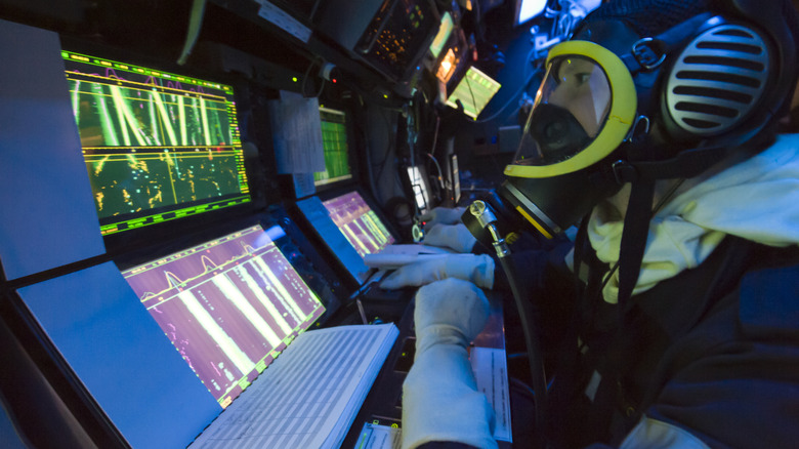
### Is it the case that the white glove near <444, 271> is closer to the camera than pixel <11, 349>? Reply YES or NO.
NO.

### Could you check if the yellow trim on mask near <614, 116> is closer to the camera than 0.21 m? Reply YES or NO.
NO.

### How much further from the lens than pixel <773, 196> is pixel <656, 77> in m?
0.059 m.

### Pixel <773, 196> from the white glove near <444, 271>, distance in m?
0.448 m.

### Is the camera more than 0.91 m away from the computer monitor near <226, 305>? Reply YES or NO.
NO.

